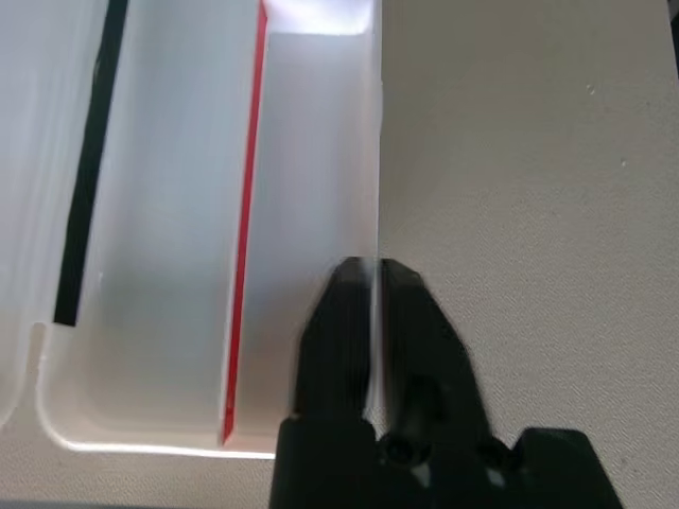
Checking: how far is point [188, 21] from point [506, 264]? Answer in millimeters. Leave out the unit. 136
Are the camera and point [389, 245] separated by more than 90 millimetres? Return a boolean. true
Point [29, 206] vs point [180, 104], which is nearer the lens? point [29, 206]
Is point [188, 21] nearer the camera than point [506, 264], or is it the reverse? point [506, 264]
